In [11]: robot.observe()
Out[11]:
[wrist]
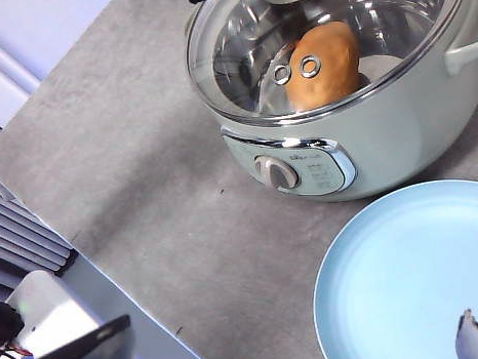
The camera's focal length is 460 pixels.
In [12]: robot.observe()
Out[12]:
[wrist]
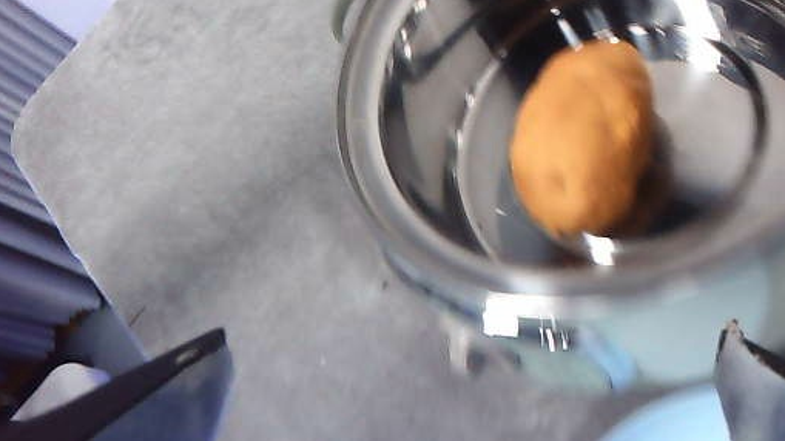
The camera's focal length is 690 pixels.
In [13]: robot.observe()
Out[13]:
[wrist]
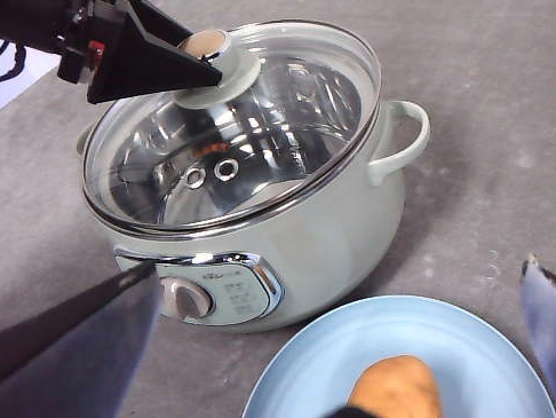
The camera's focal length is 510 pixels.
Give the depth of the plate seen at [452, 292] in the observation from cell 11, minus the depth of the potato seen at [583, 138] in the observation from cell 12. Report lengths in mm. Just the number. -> 71
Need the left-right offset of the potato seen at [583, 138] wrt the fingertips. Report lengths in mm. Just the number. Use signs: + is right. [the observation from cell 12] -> +47
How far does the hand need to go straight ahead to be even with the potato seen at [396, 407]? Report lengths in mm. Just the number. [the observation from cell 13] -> 112
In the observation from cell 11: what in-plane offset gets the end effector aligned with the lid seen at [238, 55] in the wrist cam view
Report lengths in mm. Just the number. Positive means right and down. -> [-57, -75]
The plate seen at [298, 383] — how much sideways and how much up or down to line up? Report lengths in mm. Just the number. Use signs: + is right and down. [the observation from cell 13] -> [-31, +201]
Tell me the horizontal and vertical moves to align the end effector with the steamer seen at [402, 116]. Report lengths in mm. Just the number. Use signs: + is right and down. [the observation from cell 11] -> [+79, -33]
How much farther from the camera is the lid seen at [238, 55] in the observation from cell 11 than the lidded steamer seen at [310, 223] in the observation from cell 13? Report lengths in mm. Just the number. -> 113
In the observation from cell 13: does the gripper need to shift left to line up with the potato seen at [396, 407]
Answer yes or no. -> No.
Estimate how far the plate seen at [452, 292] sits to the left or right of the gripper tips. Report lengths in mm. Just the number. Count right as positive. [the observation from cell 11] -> +124
